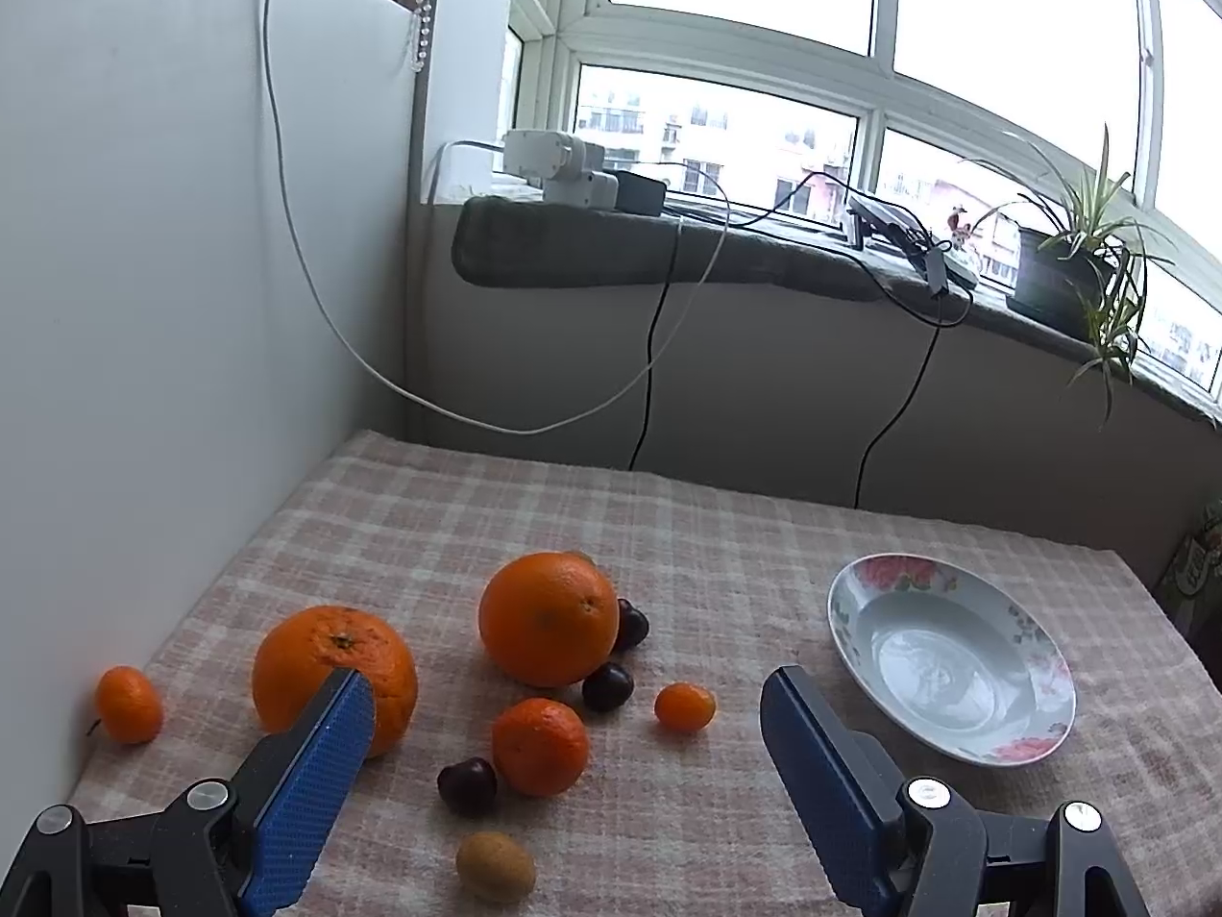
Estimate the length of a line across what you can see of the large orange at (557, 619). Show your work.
Actual size ≈ 6.4 cm
Edge pixels: (478, 619), (618, 619)
Apparent size = 618 − 478 = 140 px
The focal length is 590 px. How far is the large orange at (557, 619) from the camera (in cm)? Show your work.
Depth = focal length × actual size ÷ apparent size = 590 × 6.4 ÷ 140 = 27.0 cm
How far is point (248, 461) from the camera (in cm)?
34.1
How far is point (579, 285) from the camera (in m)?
0.526
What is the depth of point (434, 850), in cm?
20.1
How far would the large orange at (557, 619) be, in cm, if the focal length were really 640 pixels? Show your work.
Depth = focal length × actual size ÷ apparent size = 640 × 6.4 ÷ 140 = 29.3 cm
